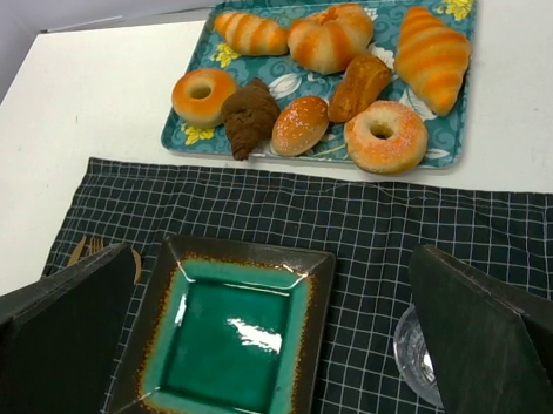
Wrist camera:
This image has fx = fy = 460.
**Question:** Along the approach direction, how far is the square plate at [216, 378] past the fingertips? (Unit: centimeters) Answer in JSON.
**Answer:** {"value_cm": 7.7}

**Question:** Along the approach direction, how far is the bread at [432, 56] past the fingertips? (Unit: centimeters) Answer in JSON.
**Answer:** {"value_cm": 35.0}

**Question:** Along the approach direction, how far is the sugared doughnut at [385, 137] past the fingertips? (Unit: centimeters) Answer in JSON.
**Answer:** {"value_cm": 29.0}

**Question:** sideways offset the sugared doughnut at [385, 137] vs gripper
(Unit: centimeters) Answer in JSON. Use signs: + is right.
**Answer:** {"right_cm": 12.5}

